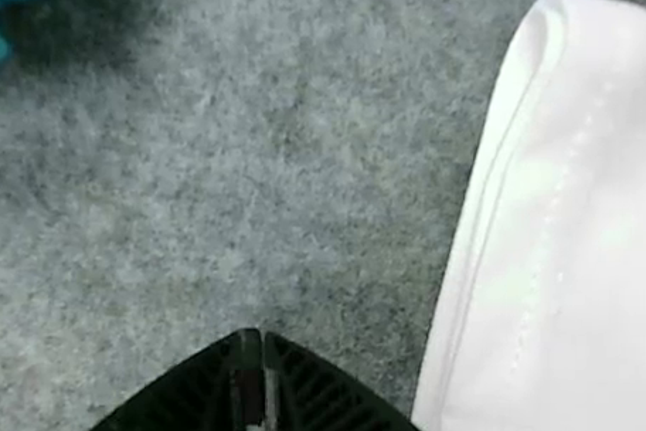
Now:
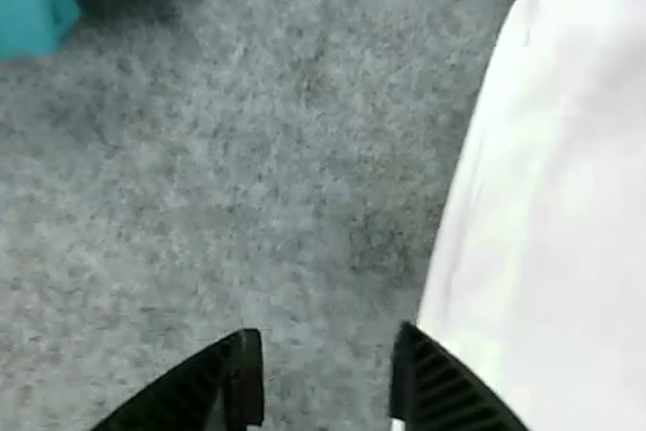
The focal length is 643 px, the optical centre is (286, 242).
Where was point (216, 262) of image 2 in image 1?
[180, 348]
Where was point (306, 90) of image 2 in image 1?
[285, 143]
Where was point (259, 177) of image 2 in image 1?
[232, 246]
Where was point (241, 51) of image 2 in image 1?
[208, 100]
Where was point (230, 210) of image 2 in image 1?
[196, 285]
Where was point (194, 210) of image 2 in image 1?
[154, 286]
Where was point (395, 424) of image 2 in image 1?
out of view
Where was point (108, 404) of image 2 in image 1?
out of view
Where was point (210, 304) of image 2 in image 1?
hidden
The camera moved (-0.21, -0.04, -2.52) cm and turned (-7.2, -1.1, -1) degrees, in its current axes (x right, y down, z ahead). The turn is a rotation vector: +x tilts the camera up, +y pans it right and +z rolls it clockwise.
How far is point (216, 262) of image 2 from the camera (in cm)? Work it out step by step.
In image 1: (180, 348)
Lens distortion: small
Corrected for the turn = (180, 348) rotated by (7.2, 1.1, 1) degrees = (193, 264)
Parallax in x = 193 - 216 = -23 px
Pixels from centre = 193 - 286 = -93 px
Depth = (focal length × move right - pixels from centre × move ahead) / parallax = (643 × (-0.21) - (-93) × (-2.52)) / (-23) = (-135.03 - 234.36) / (-23) = -369.39 / (-23) = 16.1 cm
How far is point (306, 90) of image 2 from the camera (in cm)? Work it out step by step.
In image 1: (285, 143)
Lens distortion: small
Corrected for the turn = (285, 143) rotated by (7.2, 1.1, 1) degrees = (300, 58)
Parallax in y = 58 - 90 = -32 px
Pixels from centre = 58 - 242 = -184 px
Depth = (focal length × move down - pixels from centre × move ahead) / parallax = (643 × (-0.04) - (-184) × (-2.52)) / (-32) = (-25.72 - 463.68) / (-32) = -489.4 / (-32) = 15.3 cm
